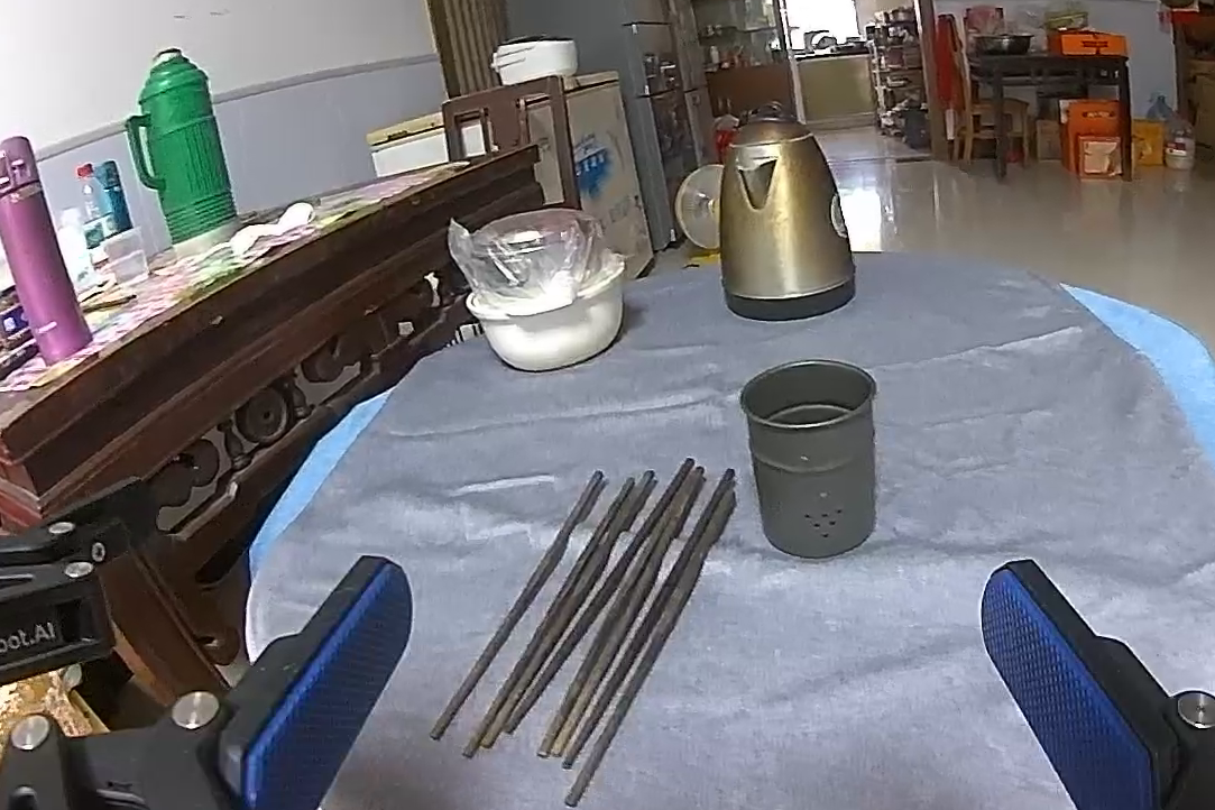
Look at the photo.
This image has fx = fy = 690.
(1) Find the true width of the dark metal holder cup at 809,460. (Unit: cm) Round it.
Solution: 7 cm
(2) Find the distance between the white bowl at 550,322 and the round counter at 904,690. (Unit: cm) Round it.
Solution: 52 cm
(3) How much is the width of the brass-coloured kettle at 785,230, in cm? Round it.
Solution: 14 cm
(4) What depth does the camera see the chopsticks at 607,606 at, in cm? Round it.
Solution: 41 cm
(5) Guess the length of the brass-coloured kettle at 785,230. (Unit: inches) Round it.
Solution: 10 in
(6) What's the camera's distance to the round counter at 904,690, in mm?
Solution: 311 mm
